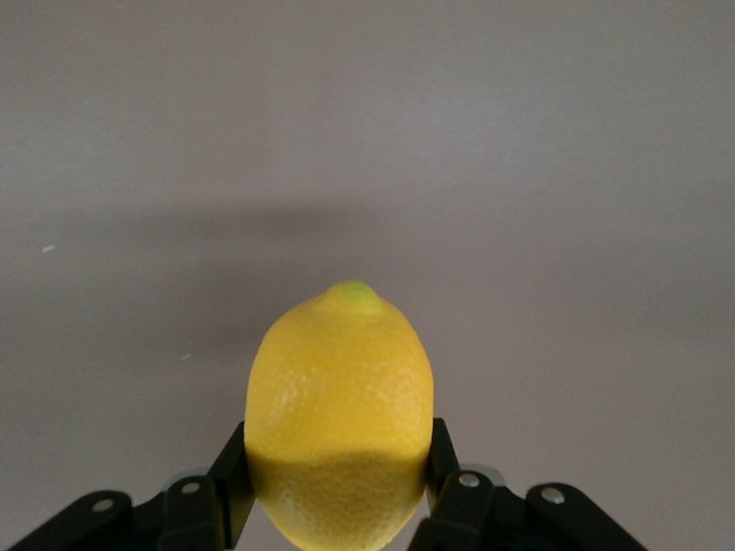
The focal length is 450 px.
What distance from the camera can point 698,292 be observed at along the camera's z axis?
16.10 inches

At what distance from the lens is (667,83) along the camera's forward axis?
367 mm

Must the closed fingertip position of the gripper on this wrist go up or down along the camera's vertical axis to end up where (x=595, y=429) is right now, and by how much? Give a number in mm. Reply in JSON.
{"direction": "down", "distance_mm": 94}

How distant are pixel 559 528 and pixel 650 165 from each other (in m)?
0.384

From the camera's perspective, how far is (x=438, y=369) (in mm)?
429

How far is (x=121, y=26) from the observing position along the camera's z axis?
36.0 cm

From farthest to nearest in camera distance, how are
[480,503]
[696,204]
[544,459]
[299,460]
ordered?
[544,459] → [696,204] → [299,460] → [480,503]

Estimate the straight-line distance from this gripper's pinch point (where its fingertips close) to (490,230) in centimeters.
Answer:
28.0

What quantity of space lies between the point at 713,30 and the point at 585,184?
0.496ft

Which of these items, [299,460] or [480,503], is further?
[299,460]

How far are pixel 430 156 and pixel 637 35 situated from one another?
7.58 inches

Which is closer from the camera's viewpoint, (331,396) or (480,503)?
(480,503)

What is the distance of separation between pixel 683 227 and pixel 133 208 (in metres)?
0.493

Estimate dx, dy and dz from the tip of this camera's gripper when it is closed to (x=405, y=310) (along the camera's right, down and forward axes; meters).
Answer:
(0.044, -0.029, 0.251)

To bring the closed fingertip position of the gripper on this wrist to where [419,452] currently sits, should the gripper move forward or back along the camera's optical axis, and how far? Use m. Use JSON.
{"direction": "back", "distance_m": 0.025}

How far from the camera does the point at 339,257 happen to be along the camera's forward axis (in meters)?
0.404

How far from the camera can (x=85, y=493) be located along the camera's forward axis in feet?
1.526

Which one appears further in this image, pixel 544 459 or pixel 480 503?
pixel 544 459

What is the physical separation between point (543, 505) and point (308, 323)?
8.3 centimetres

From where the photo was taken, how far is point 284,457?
130 millimetres

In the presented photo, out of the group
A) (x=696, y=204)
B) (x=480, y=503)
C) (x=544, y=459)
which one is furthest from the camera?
(x=544, y=459)

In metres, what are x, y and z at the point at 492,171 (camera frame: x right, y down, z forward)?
(0.105, -0.092, 0.385)

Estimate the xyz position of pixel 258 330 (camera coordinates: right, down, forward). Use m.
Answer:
(-0.106, 0.050, 0.421)

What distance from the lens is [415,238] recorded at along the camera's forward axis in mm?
399

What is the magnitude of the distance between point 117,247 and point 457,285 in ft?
1.026

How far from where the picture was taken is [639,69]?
1.196 ft

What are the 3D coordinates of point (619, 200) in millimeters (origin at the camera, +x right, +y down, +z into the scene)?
(220, -68, 390)
